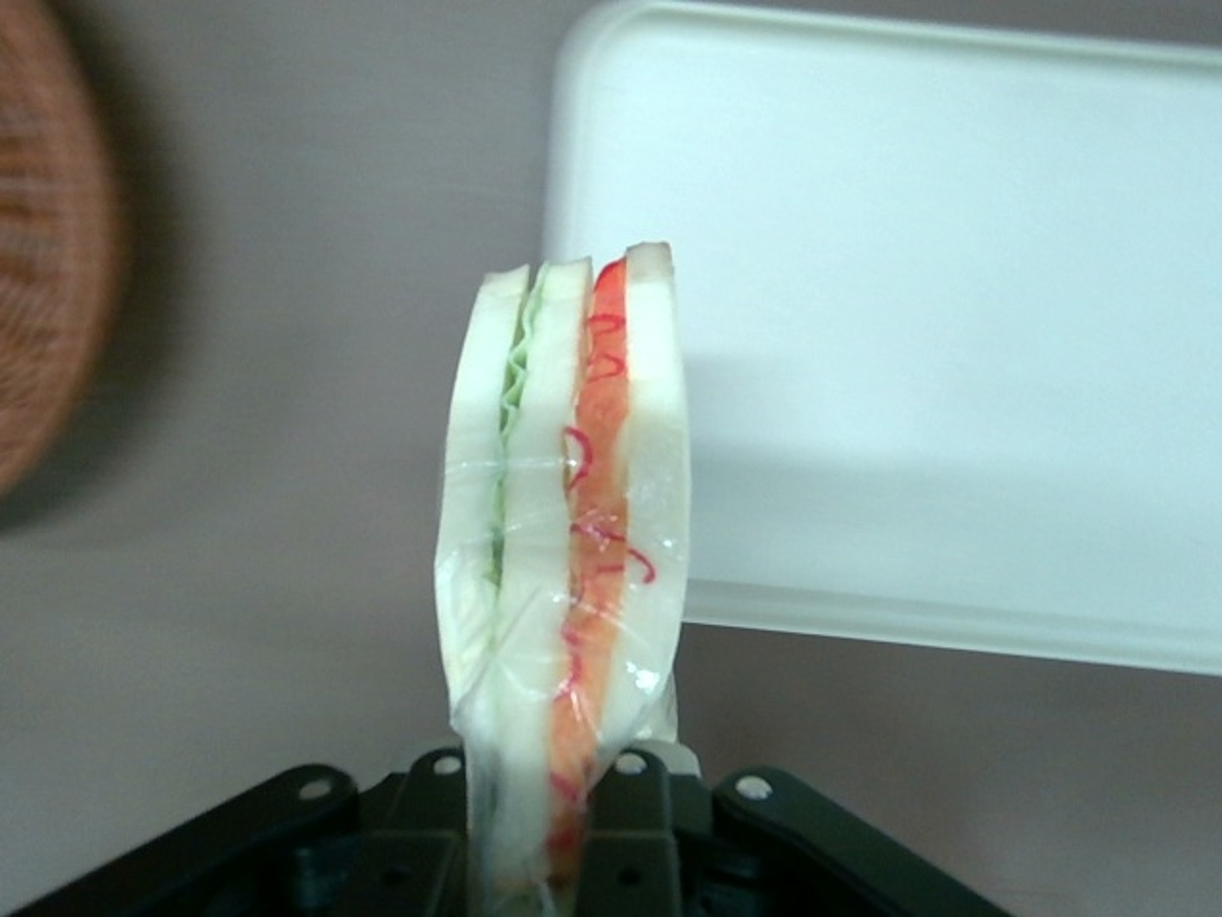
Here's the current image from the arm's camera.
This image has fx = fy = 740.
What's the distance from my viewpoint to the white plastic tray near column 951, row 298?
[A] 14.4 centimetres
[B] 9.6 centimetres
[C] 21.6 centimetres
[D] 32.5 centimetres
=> D
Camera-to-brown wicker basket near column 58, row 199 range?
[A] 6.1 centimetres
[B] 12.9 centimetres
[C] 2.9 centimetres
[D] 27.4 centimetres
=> D
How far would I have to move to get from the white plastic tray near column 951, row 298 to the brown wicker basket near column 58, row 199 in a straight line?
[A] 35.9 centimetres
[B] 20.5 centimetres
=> A
